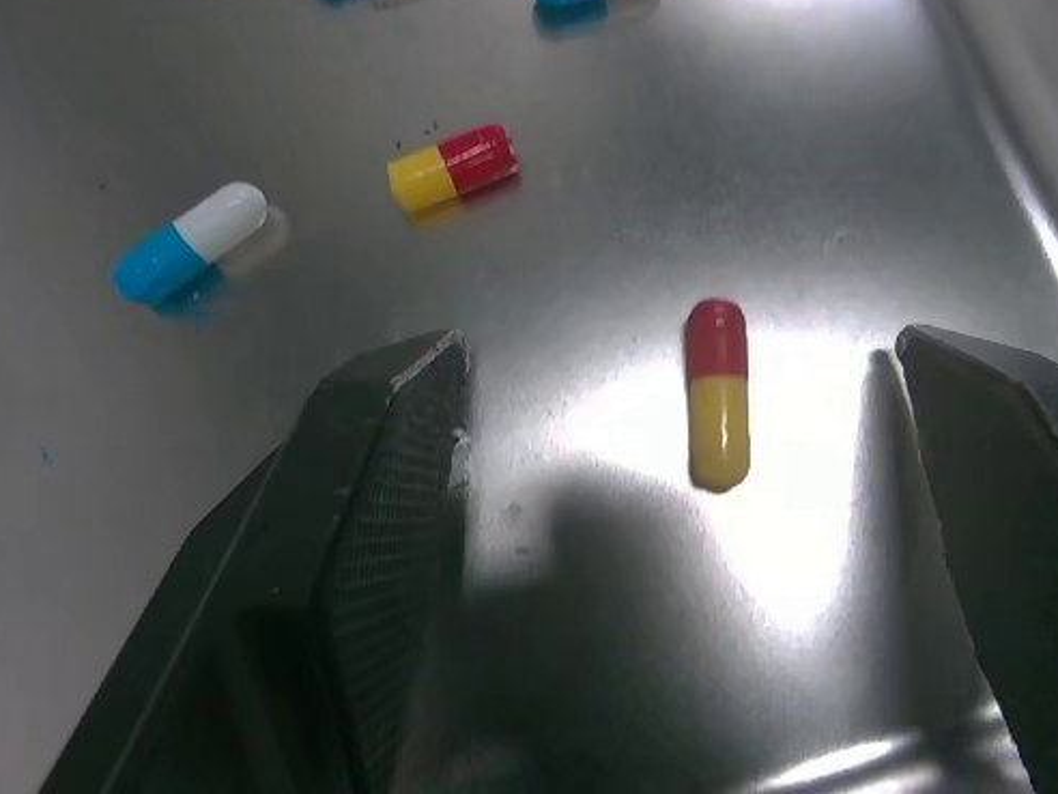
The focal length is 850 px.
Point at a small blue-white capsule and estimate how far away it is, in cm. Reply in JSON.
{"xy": [186, 246], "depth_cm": 10.9}
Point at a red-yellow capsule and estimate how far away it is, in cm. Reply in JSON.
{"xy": [717, 330], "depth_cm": 10.6}
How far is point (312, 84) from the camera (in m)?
0.123
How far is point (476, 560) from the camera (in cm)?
10.0
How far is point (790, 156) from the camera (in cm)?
11.6
